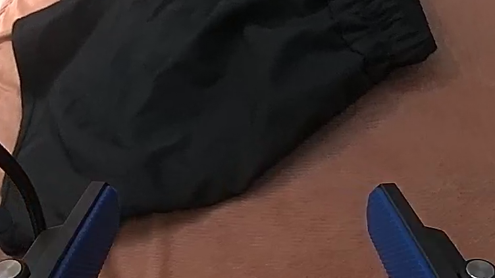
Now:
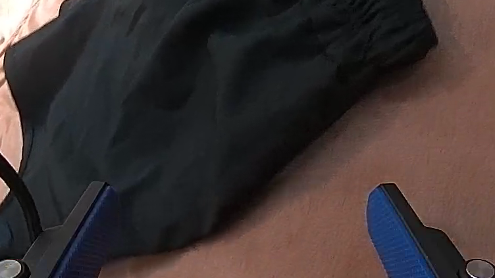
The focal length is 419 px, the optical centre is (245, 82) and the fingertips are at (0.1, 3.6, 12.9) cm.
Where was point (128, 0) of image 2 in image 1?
out of view
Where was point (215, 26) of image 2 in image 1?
[249, 19]
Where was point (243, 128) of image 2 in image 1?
[281, 100]
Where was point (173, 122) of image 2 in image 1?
[206, 95]
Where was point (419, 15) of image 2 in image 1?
[424, 27]
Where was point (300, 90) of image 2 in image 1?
[332, 73]
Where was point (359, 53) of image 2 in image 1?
[380, 51]
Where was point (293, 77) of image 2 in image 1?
[325, 64]
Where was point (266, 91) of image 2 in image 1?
[300, 73]
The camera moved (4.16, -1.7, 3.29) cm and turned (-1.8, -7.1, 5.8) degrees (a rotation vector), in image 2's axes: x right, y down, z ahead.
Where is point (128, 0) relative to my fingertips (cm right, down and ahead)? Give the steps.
Match in image 1: out of view, so can't triangulate
Depth ≈ 28.1 cm
Right of the camera ≈ -8.2 cm
Down from the camera ≈ -5.7 cm
Offset = (right, down, depth) − fingertips = (-8.2, -5.7, 28.1) − (0.1, 3.6, 12.9) = (-8.3, -9.3, 15.2) cm
Would the fingertips close on that exact spot? no
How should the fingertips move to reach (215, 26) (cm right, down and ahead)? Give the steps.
Match in image 1: (249, 19)
Lens distortion: small
Without the rotation = (249, 19) rotated by (1.8, 7.1, -5.8) degrees = (294, 2)
Shift in x = 294 − 215 = 79 px
Pixels from centre = 294 − 245 = 49 px
Depth = (focal length × move right − pixels from centre × move ahead) ÷ shift = (419 × 4.16 − 49 × 3.29) ÷ 79 = (1743.04 − 161.21) ÷ 79 = 1581.83 ÷ 79 = 20.0 cm
Right of the camera = (x − centre x) × depth ÷ focal length = (215 − 245) × 20.0 ÷ 419 = -1.4 cm
Down from the camera = (y − centre y) × depth ÷ focal length = (26 − 82) × 20.0 ÷ 419 = -2.7 cm
Offset = (right, down, depth) − fingertips = (-1.4, -2.7, 20.0) − (0.1, 3.6, 12.9) = (-1.5, -6.3, 7.1) cm
Would the fingertips close on that exact spot? no
